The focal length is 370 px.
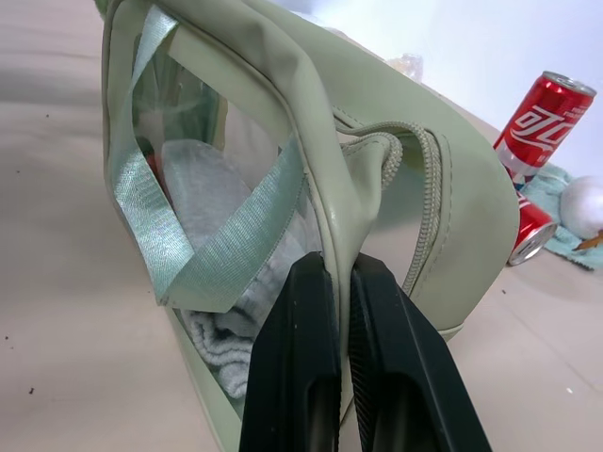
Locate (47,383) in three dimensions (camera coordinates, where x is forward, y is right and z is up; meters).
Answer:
(0.171, -0.116, -0.073)

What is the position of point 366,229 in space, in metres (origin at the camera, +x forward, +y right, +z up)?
(0.086, 0.016, -0.001)

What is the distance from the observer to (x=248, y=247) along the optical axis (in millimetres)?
127

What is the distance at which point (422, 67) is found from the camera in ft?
2.414

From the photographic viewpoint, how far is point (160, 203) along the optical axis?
0.593ft

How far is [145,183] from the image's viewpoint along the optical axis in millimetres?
185

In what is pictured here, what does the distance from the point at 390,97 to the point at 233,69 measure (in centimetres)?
5.7

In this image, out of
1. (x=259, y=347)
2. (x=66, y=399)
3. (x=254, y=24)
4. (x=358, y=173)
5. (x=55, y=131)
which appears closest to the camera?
(x=259, y=347)

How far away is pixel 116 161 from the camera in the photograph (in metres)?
0.186

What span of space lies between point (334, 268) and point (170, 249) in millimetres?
109

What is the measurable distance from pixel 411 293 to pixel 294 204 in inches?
1.70

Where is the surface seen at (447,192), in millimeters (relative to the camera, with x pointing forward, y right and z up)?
(101, 41, 9)

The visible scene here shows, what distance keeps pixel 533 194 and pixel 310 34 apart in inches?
14.88

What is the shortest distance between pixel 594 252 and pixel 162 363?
428 millimetres

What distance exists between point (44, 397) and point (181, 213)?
0.104m

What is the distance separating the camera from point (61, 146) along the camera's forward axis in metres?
0.309

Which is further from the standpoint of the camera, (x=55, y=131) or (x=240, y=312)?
(x=55, y=131)

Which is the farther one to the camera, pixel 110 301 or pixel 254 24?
pixel 110 301

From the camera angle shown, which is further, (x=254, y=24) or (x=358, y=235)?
(x=254, y=24)

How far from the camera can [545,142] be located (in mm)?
379

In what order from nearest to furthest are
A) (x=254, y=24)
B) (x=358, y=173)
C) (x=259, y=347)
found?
1. (x=259, y=347)
2. (x=358, y=173)
3. (x=254, y=24)

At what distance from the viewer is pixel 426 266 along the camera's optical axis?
106mm

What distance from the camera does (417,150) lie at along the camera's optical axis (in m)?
0.101
